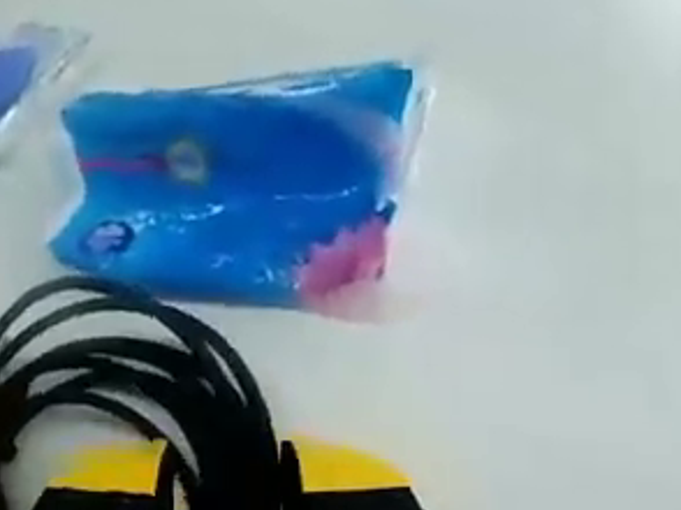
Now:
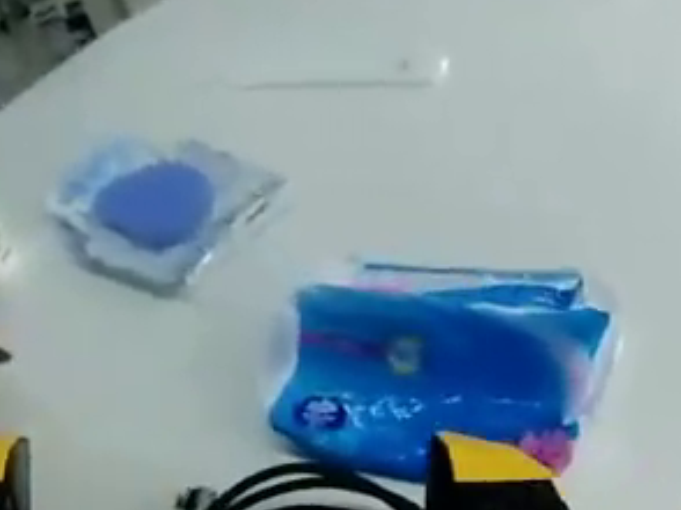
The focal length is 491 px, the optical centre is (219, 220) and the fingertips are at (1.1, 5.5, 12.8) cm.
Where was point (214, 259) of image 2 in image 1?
[22, 118]
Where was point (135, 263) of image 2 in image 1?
out of view
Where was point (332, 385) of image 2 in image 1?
[119, 208]
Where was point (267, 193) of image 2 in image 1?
[78, 48]
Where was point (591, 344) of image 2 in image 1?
[397, 108]
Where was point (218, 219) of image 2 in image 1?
[33, 82]
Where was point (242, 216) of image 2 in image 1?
[50, 73]
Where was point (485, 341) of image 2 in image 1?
[274, 129]
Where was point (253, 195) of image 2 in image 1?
[65, 53]
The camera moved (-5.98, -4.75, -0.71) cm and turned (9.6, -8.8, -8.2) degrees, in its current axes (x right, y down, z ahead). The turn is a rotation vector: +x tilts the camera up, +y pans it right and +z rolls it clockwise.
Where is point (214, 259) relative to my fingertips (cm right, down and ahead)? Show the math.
In image 1: (22, 118)
Lens distortion: too large to triangulate
Estimated depth ≈ 30.4 cm
Right of the camera = (x - centre x) * depth / focal length = (214 - 219) * 30.4 / 491 = -0.3 cm
Down from the camera = (y - centre y) * depth / focal length = (259 - 220) * 30.4 / 491 = 2.4 cm
From the fingertips = (right, down, depth) - fingertips = (-0.3, 2.4, 30.4) - (1.1, 5.5, 12.8) = (-1.4, -3.1, 17.6) cm
Is that point where the fingertips would close? no
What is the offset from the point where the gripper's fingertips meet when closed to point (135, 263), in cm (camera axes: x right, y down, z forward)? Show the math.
In image 1: out of view, so can't triangulate
Estimated depth ≈ 31.6 cm
Right of the camera = (x - centre x) * depth / focal length = (135 - 219) * 31.6 / 491 = -5.4 cm
Down from the camera = (y - centre y) * depth / focal length = (263 - 220) * 31.6 / 491 = 2.8 cm
From the fingertips = (right, down, depth) - fingertips = (-5.4, 2.8, 31.6) - (1.1, 5.5, 12.8) = (-6.5, -2.7, 18.8) cm
Is that point where the fingertips would close? no
